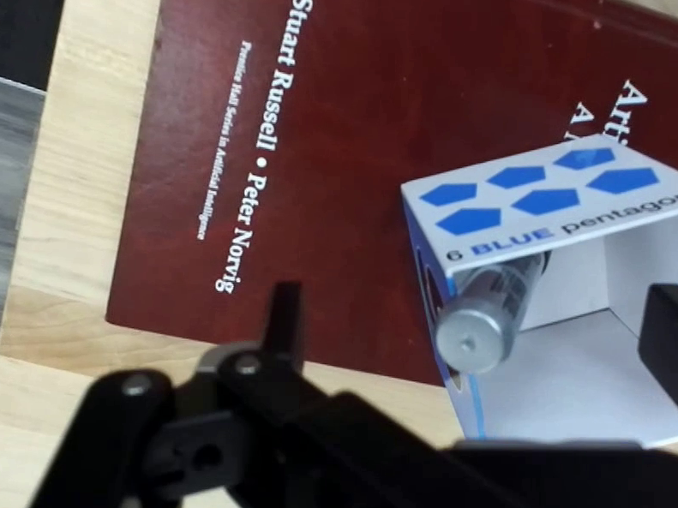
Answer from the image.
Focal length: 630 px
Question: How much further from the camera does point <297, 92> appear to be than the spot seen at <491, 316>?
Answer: Estimated 3.9 inches.

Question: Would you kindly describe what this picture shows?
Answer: A black gripper is above a light wooden surface with a dark red book by Stuart Russell and Peter Norvig, beside an open white box printed with blue pentagons that has a silver-grey cylindrical object inside.

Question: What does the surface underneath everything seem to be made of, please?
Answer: Light-coloured wood

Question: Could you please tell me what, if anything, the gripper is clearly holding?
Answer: Nothing that can be seen

